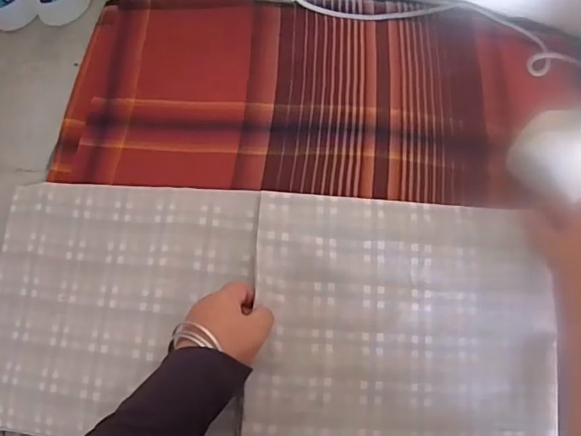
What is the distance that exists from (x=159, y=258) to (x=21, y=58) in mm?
410

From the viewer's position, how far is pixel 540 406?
463mm

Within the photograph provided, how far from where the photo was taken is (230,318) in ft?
1.462

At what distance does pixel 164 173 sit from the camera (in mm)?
575

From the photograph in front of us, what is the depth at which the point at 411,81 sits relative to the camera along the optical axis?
0.634m

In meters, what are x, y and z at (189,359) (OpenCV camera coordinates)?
(-0.082, 0.113, 0.403)

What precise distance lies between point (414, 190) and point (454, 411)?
24.7cm

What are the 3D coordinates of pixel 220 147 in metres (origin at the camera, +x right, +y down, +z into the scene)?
(-0.081, -0.082, 0.593)

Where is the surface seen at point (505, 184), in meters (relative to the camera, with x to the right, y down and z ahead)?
(0.252, -0.042, 0.575)

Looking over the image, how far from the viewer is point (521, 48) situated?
66.1 centimetres

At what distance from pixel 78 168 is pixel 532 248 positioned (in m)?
0.525

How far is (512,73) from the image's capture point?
2.113ft

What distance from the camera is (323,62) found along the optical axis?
0.640 meters

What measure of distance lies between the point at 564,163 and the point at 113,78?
544mm

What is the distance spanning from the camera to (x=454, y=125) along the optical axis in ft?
2.005

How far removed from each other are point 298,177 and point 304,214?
5.6cm

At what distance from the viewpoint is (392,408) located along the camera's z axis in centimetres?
46.9
